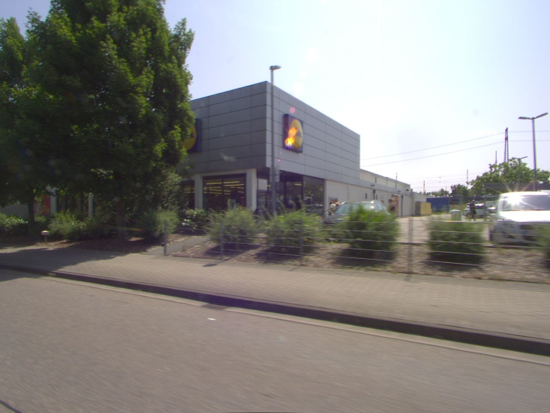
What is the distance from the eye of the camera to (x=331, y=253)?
30.6 feet

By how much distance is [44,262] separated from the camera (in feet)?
32.1

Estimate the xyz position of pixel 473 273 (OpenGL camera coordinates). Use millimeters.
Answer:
(3990, -1292, -6963)

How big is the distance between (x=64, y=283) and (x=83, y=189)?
19.0ft

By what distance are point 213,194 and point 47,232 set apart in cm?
1316

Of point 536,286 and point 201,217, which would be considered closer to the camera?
point 536,286

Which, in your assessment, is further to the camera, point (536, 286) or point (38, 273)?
point (38, 273)

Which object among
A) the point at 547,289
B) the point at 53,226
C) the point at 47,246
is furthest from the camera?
the point at 53,226

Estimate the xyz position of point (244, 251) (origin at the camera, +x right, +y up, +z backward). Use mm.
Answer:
(-949, -1334, -10412)

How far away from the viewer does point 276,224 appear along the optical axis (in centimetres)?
945

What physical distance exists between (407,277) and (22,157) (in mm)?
12128

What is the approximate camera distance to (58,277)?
26.9ft

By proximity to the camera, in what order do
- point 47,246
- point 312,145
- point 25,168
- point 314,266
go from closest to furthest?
point 314,266
point 25,168
point 47,246
point 312,145

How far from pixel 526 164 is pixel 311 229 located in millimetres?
42730

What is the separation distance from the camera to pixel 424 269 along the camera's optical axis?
7.42m

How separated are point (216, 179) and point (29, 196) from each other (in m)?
10.1

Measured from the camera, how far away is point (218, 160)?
66.8 feet

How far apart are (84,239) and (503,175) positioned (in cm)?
4155

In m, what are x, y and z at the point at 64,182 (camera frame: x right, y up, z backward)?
(-7.41, 0.82, -11.59)

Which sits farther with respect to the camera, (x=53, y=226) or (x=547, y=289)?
(x=53, y=226)

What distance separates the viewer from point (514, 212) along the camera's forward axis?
9.75 meters

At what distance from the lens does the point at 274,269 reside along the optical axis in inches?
323

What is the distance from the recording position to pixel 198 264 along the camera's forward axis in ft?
29.9
